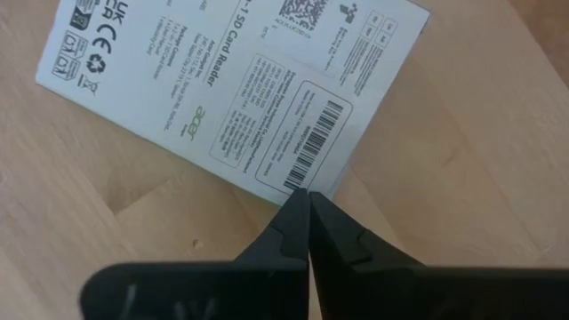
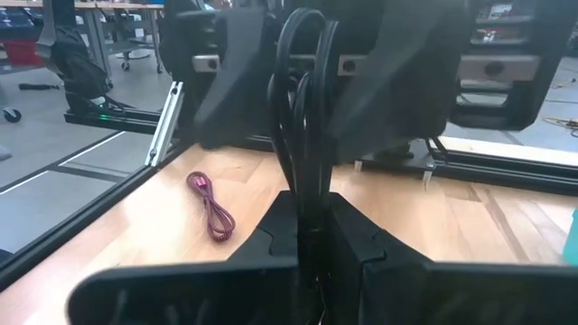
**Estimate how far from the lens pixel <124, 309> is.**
4 centimetres

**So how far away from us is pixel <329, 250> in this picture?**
8 centimetres

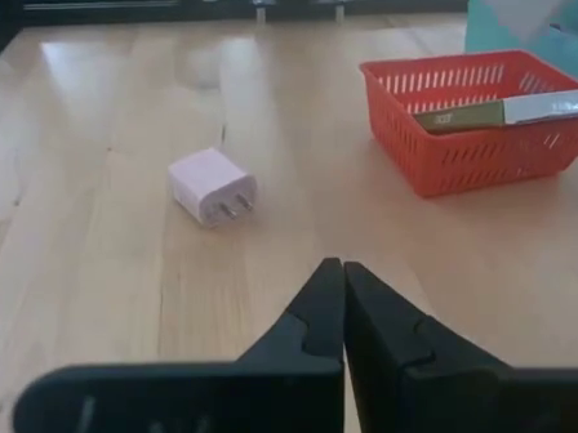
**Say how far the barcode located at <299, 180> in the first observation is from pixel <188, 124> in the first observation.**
4 centimetres

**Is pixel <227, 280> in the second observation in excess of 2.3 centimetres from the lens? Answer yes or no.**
Yes

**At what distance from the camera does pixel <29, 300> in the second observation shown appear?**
24 centimetres

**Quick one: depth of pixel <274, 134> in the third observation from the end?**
10 centimetres

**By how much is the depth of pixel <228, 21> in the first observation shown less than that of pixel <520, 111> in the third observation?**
14 centimetres

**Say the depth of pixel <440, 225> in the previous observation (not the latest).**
36 centimetres

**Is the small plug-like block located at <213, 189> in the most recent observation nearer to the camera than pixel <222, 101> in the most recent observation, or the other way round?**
The small plug-like block located at <213, 189> in the most recent observation

